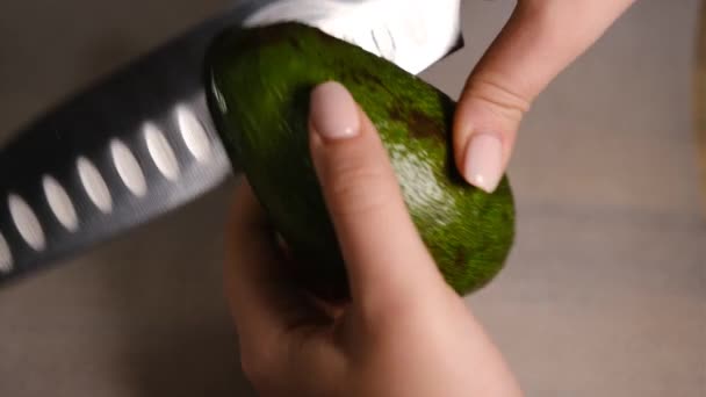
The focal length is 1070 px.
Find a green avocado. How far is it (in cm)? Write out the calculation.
Location: (403, 124)
Opposite edges: (210, 50), (503, 261)
Size in the image = √((503 − 210)² + (261 − 50)²) = 361 px
Actual size ≈ 11.0 cm
Depth = focal length × actual size ÷ size in the image = 1070 × 11.0 ÷ 361 = 32.6 cm
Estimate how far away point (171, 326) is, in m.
0.430
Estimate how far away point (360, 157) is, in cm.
29.5
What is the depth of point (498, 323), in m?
0.443
